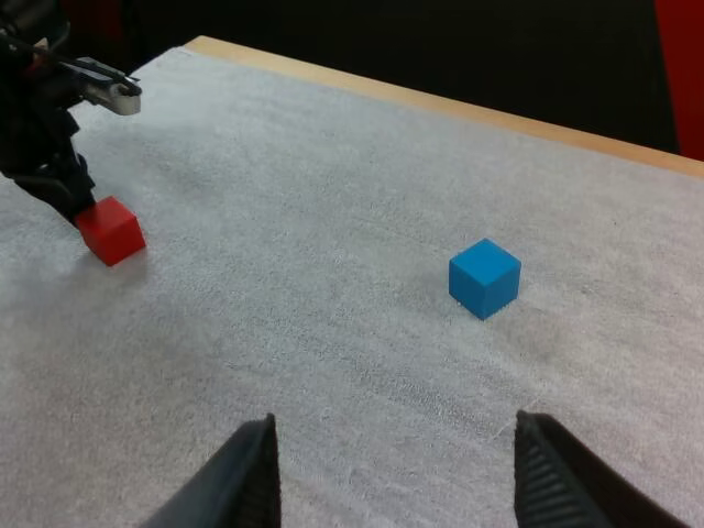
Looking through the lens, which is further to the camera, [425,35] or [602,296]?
[425,35]

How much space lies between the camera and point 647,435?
45.2cm

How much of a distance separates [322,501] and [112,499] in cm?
13.9

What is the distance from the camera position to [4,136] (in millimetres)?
518

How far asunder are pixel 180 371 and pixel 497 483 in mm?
249

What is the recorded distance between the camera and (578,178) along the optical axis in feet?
2.154

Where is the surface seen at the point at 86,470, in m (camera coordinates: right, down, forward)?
(-0.187, 0.134, 0.461)

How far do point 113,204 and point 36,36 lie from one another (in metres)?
0.158

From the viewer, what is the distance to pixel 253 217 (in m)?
0.647

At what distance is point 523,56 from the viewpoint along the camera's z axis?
36.61 inches

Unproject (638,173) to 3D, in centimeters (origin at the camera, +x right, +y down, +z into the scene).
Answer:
(27.0, -9.8, 65.5)

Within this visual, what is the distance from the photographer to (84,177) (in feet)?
1.929

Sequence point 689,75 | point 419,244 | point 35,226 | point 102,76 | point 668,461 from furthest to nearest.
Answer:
1. point 689,75
2. point 35,226
3. point 419,244
4. point 102,76
5. point 668,461

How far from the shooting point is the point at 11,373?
1.730 feet

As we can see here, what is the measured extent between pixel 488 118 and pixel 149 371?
0.456m

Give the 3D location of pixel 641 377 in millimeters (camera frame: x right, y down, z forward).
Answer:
(203, 75, 486)

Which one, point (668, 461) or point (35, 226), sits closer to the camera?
point (668, 461)

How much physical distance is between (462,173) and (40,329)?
0.414 m

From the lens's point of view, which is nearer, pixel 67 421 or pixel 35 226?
pixel 67 421

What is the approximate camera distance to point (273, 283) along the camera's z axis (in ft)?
1.901

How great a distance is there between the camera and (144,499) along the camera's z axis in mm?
441

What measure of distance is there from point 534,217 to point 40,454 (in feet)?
1.473

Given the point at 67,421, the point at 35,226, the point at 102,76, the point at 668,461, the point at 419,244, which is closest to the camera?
the point at 668,461
